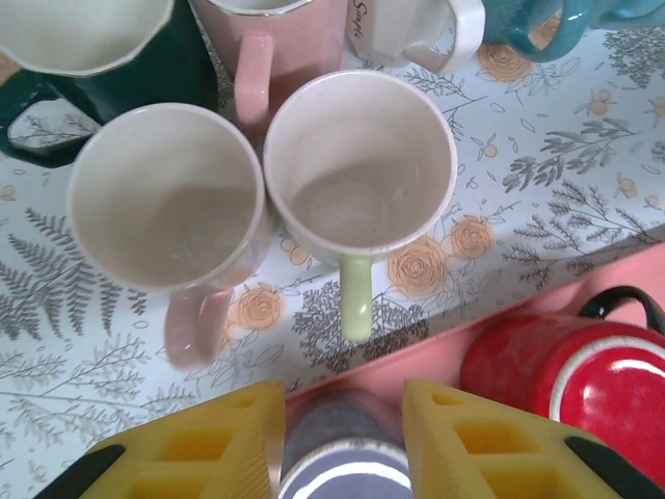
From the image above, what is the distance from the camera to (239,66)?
181 millimetres

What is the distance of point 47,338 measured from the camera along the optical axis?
0.830 feet

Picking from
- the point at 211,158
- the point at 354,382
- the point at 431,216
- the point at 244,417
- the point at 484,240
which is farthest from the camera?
the point at 484,240

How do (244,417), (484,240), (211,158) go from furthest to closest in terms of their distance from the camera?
(484,240), (211,158), (244,417)

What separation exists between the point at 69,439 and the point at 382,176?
250 mm

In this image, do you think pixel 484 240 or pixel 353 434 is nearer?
pixel 353 434

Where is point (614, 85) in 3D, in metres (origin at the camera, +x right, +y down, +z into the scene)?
(0.205, -0.121, 0.295)

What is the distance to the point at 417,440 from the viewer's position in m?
0.08

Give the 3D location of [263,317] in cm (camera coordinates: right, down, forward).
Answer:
(-4.6, 4.3, 25.9)

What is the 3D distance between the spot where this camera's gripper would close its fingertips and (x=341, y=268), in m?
0.09

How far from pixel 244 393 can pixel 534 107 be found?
0.29 meters

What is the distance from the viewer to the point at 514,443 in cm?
6.8

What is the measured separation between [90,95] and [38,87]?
0.02m

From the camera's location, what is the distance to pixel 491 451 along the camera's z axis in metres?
0.07

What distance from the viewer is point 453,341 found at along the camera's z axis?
25.4cm

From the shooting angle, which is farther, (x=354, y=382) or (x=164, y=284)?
(x=354, y=382)

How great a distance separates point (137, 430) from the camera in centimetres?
6.9

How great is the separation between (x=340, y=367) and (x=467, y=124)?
0.620 ft

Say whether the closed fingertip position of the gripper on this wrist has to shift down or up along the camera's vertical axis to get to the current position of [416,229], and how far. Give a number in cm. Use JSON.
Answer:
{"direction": "up", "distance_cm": 4.3}

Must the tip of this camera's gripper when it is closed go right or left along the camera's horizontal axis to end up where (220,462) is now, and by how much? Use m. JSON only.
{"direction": "left", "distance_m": 0.019}

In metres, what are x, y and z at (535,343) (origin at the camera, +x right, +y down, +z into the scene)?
(0.095, 0.044, 0.191)

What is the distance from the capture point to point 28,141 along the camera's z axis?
0.901 feet

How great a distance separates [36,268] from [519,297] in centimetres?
31.6

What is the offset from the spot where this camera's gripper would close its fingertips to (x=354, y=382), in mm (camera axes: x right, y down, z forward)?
(10, 46, 154)

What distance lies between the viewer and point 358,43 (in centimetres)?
26.3

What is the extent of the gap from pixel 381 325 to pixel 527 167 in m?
0.15
